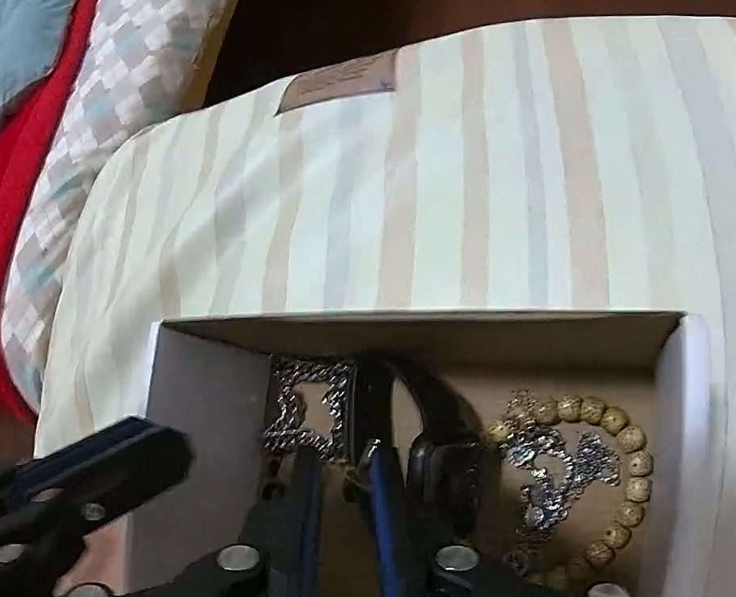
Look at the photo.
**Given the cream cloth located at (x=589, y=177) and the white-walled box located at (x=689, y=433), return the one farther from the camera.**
the cream cloth

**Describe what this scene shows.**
An open box with some jewelry and a black strap-like item sits on a pale striped fabric surface. Dark gripper parts with blue edges reach in from the bottom of the view. More fabric, including a checked piece and something red, is at the upper left.

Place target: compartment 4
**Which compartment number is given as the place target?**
Compartment 4

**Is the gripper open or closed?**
It looks open.

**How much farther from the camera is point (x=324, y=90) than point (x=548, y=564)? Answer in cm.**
11.5 cm

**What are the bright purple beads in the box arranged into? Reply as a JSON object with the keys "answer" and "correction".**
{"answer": "a curved string, like a bracelet", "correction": "The beads are tan, not bright purple."}

